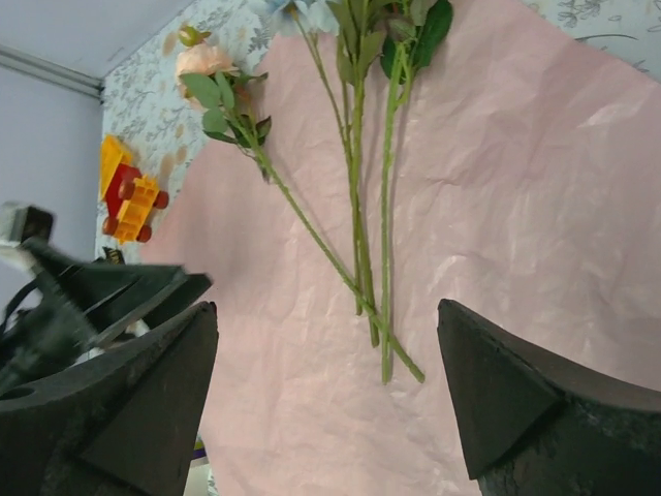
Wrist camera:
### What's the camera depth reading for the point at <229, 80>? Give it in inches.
Roughly 19.4 inches.

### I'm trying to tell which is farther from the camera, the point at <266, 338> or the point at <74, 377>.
The point at <266, 338>.

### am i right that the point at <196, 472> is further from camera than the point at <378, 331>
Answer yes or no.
Yes.

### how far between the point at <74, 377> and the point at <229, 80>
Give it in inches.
Roughly 18.3 inches.

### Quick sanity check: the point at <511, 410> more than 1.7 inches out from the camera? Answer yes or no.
Yes.

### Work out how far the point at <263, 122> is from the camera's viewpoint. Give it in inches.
Roughly 19.8 inches.

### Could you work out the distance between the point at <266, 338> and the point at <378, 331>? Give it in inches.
Roughly 5.6 inches.

